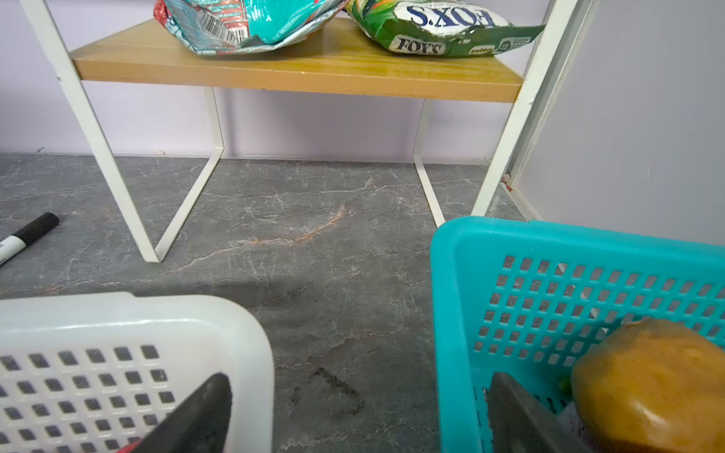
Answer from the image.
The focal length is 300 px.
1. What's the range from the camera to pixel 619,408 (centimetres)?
14 centimetres.
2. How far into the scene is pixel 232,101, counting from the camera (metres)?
0.39 metres.
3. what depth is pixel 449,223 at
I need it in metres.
0.18 metres.
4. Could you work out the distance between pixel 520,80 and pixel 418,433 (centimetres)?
22 centimetres.
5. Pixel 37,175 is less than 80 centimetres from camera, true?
Yes.
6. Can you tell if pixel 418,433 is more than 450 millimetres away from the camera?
No.
